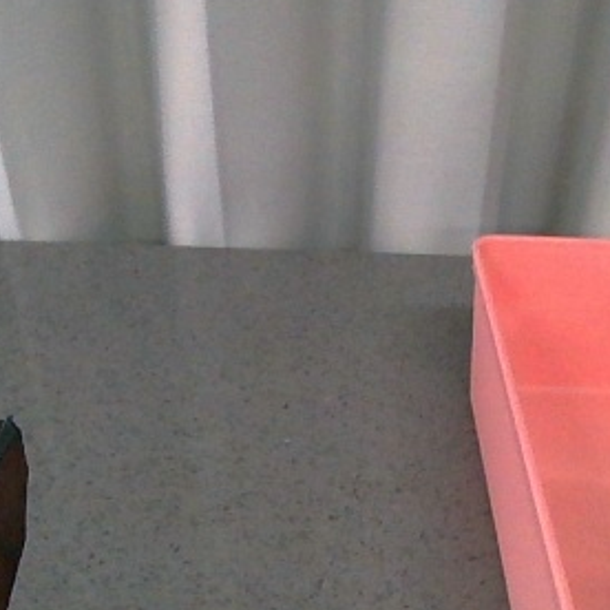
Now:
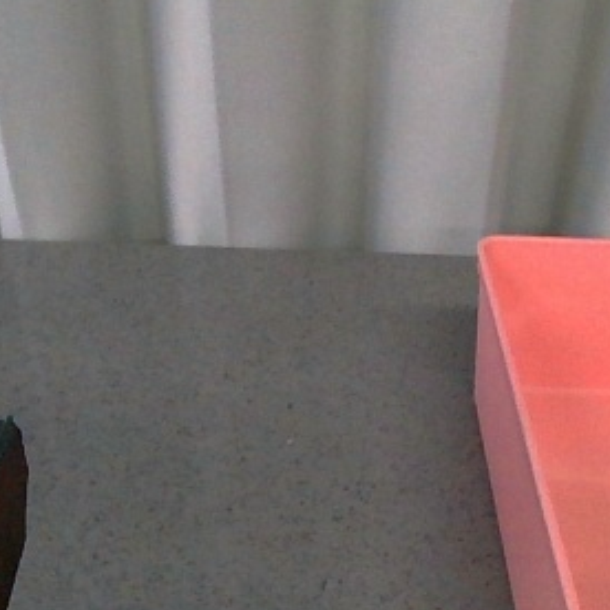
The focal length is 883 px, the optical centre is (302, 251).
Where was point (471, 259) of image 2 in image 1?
[467, 259]
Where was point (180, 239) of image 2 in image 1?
[177, 240]
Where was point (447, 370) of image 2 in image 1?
[443, 369]
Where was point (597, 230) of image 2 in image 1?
[593, 230]
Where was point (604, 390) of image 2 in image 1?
[599, 388]
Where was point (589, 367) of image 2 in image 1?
[584, 366]
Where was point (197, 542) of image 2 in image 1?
[194, 541]
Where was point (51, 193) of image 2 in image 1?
[48, 194]
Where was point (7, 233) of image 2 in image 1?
[5, 234]
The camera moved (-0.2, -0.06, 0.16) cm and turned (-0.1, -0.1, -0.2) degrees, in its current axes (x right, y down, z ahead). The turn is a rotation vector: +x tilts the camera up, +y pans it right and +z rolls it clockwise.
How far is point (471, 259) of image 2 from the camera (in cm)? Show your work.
Match in image 1: (467, 259)
Lens distortion: small
Without the rotation = (467, 259) rotated by (0.1, 0.1, 0.2) degrees = (469, 258)
Disparity in x = 469 − 471 = -2 px, too small to triangulate
Depth ≈ 67.3 cm
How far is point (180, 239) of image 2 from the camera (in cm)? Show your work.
Match in image 1: (177, 240)
Lens distortion: small
Without the rotation = (177, 240) rotated by (0.1, 0.1, 0.2) degrees = (179, 238)
Disparity in x = 179 − 180 = -1 px, too small to triangulate
Depth ≈ 70.7 cm
